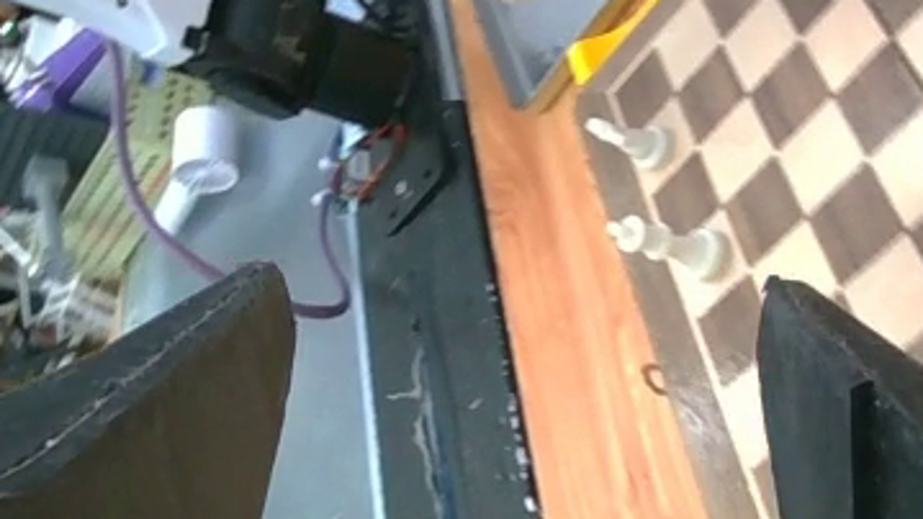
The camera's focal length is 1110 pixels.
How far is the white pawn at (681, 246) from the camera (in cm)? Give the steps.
Real size ~ 4.5 cm
Opposite edges: (614, 221), (727, 264)
Apparent size = sqrt((727 - 614)**2 + (264 - 221)**2) = 121 px
Depth = focal length * real size / apparent size = 1110 * 4.5 / 121 = 41.3 cm
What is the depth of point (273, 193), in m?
0.852
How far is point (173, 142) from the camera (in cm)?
93.4
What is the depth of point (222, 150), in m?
0.935
